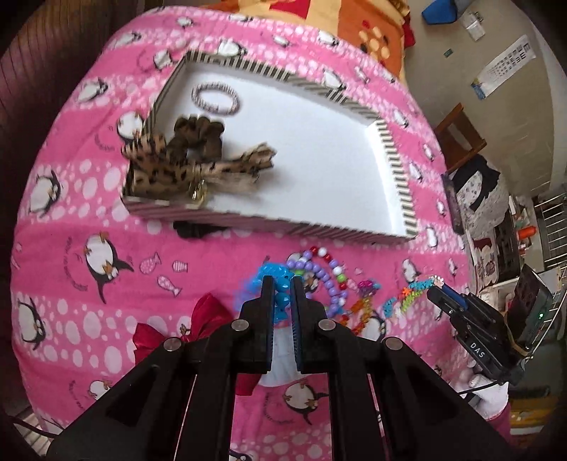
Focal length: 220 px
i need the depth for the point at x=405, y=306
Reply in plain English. The scene depth at the point at x=405, y=306 is 263 mm.
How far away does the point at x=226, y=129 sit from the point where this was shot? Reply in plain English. In camera coordinates, the point at x=226, y=129 has a depth of 220 mm.
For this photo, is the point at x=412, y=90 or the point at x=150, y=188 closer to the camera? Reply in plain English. Checking the point at x=412, y=90 against the point at x=150, y=188, the one with less depth is the point at x=150, y=188.
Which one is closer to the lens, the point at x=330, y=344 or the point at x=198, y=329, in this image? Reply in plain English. In this photo, of the point at x=330, y=344 and the point at x=198, y=329, the one closer to the camera is the point at x=330, y=344.
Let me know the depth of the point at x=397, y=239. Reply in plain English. Looking through the camera, the point at x=397, y=239 is about 246 mm away.
